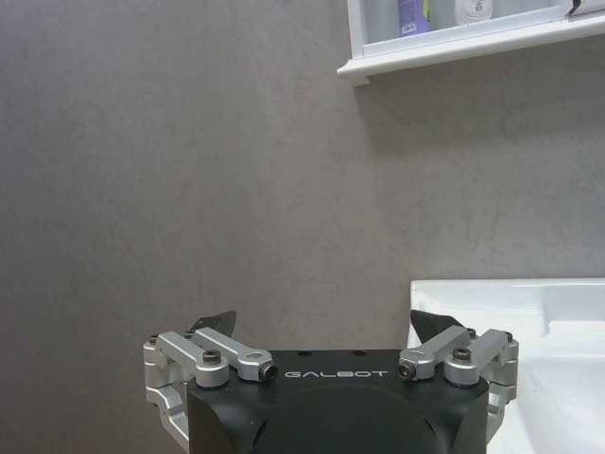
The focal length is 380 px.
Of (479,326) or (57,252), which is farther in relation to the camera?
(57,252)

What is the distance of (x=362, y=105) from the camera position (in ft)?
2.161

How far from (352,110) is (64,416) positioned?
48.72 inches

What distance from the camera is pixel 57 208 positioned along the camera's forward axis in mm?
938

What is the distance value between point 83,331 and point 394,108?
981 mm

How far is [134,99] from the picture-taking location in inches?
31.39

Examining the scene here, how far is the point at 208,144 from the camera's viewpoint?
77.1cm

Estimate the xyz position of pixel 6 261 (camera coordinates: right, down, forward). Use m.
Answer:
(-0.833, 0.098, 1.041)

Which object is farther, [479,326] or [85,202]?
[85,202]

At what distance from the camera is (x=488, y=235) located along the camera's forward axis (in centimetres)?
64.6

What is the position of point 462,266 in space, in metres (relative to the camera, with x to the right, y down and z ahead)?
(0.290, 0.072, 0.672)

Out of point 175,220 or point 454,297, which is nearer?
point 454,297

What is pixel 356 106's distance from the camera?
66.2 centimetres

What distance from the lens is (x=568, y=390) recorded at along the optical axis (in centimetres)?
52.5

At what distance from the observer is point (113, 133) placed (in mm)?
835

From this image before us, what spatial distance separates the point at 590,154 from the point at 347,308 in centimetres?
49.1

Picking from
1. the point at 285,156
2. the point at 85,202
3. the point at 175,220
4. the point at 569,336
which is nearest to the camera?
the point at 569,336

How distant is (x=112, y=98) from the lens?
2.669 feet

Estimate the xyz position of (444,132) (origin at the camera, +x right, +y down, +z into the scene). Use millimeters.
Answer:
(241, -160, 628)

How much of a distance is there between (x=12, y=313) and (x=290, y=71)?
3.520ft

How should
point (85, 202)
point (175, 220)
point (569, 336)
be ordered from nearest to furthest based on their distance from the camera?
point (569, 336)
point (175, 220)
point (85, 202)

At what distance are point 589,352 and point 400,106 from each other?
477 millimetres

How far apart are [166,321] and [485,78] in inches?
33.53
